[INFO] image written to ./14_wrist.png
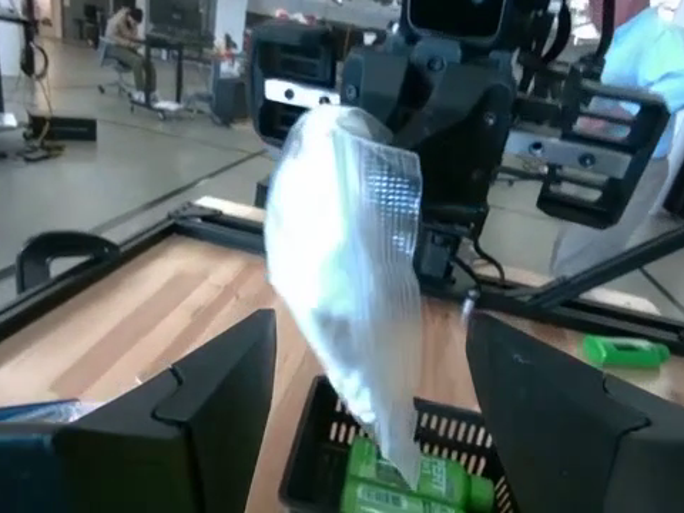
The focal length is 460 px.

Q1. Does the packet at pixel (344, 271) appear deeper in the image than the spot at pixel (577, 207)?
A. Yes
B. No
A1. B.

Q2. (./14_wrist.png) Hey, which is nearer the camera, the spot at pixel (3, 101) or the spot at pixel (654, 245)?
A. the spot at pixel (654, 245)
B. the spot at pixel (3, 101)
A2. A.

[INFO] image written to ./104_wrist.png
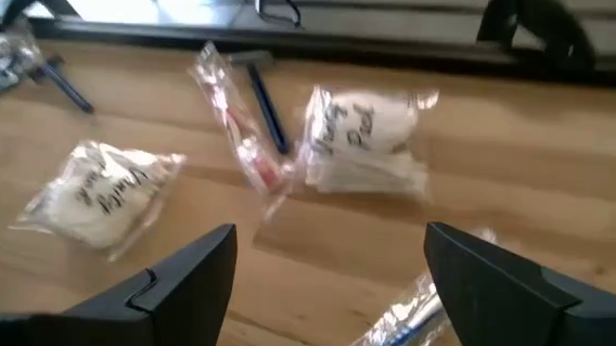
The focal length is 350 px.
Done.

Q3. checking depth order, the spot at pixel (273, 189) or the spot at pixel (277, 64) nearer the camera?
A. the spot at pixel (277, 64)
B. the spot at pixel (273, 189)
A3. B.

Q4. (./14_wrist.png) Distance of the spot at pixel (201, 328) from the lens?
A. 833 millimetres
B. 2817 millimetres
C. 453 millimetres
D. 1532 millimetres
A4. C.

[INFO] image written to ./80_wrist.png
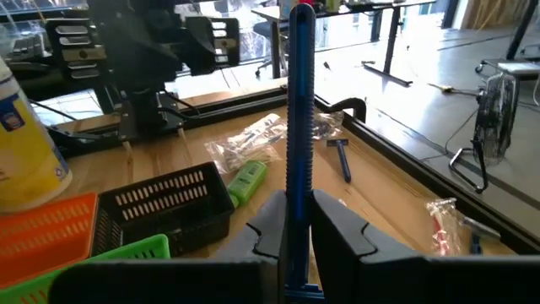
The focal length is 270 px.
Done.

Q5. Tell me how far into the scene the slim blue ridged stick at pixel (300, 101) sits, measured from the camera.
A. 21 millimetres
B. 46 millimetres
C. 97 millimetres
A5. C.

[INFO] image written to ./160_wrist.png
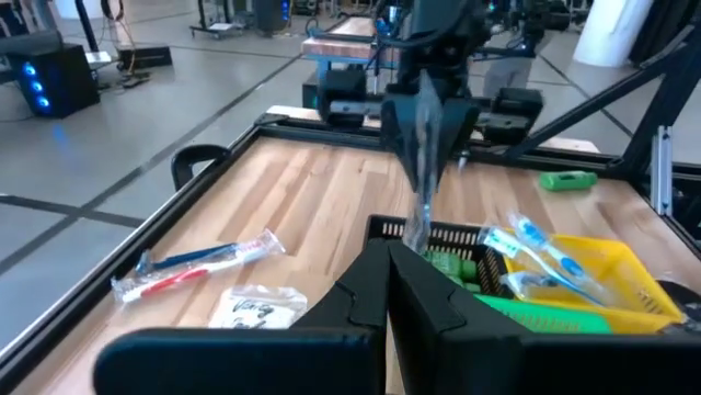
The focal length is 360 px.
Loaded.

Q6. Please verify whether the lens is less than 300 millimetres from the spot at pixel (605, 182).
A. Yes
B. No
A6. B.

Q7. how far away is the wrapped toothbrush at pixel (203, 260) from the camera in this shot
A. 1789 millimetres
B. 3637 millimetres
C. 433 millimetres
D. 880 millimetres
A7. C.

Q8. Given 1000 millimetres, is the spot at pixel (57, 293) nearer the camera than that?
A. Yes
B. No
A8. B.

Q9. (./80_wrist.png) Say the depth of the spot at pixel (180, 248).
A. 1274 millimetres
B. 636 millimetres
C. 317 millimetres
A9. C.

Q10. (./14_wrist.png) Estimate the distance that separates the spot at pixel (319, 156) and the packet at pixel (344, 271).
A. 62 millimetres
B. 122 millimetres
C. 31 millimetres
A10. C.

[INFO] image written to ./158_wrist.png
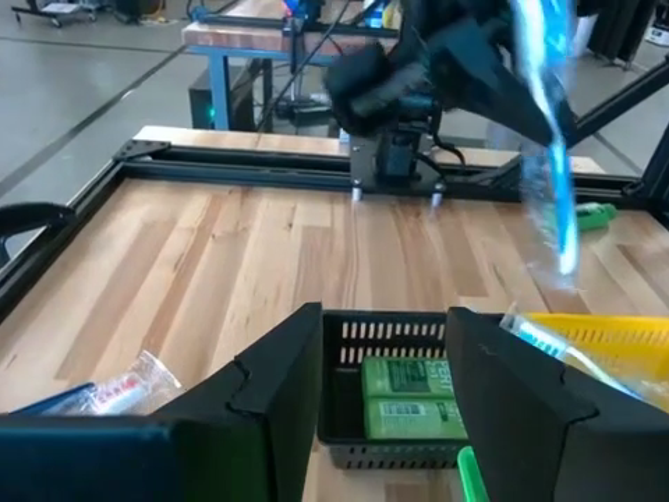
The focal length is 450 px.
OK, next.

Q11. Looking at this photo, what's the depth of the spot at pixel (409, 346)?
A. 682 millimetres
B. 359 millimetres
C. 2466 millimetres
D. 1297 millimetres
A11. B.

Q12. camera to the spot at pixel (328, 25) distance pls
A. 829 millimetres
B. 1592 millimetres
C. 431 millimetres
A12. B.

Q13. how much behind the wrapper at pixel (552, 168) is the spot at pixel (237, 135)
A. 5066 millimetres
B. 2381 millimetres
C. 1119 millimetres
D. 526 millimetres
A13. D.

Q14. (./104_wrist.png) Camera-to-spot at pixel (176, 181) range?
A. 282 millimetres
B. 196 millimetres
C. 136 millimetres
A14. A.

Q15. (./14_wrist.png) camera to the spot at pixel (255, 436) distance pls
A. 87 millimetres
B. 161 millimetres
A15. A.

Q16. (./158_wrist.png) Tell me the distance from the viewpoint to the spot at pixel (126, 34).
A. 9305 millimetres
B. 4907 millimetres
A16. B.

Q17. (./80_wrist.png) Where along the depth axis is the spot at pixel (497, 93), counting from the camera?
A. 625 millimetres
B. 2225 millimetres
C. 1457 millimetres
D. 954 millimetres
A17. C.

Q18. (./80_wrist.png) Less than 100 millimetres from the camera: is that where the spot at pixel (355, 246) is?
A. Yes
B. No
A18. A.

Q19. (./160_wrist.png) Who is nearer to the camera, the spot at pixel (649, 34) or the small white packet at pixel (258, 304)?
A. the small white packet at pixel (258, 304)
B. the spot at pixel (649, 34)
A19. A.

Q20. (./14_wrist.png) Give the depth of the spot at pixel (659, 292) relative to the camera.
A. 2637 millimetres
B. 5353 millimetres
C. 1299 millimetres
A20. A.

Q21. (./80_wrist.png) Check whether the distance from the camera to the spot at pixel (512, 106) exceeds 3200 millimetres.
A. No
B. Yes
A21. A.

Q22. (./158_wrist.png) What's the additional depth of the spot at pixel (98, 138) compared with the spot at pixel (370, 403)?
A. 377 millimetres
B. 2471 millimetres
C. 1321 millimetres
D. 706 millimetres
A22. B.

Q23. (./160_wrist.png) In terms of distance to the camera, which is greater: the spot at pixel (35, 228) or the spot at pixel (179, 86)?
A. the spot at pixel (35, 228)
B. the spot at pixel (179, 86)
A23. B.

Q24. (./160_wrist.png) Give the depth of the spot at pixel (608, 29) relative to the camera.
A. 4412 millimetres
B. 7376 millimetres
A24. A.

